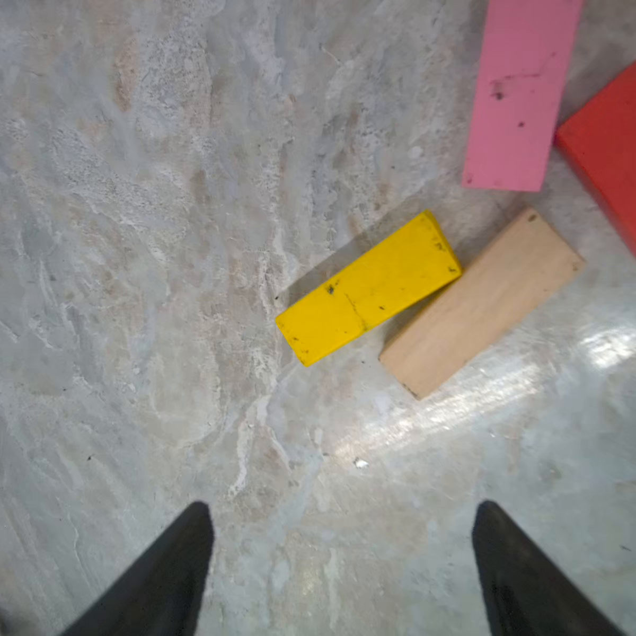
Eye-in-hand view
1. To crop this photo so the yellow block at (x=369, y=289) is cut out but the bare-wood block at (x=482, y=302) stays in, which side should be trimmed: right or left?
Left
2. In a mirror-image copy of this photo, is the bare-wood block at (x=482, y=302) to the right or left of the yellow block at (x=369, y=289)?
Left
